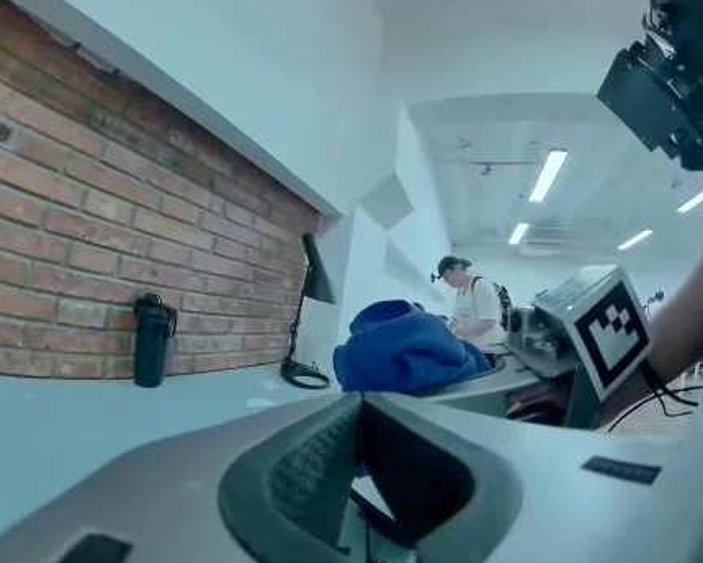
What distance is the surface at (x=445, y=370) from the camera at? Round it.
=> Measured from the camera, the surface at (x=445, y=370) is 0.17 m away.
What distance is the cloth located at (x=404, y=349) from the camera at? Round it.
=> Measured from the camera, the cloth located at (x=404, y=349) is 0.16 m away.
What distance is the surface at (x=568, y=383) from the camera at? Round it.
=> Measured from the camera, the surface at (x=568, y=383) is 0.12 m away.
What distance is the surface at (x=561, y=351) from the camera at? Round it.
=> Measured from the camera, the surface at (x=561, y=351) is 0.13 m away.
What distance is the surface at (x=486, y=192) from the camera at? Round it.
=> Measured from the camera, the surface at (x=486, y=192) is 3.88 m away.
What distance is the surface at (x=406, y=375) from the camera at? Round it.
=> Measured from the camera, the surface at (x=406, y=375) is 0.16 m away.
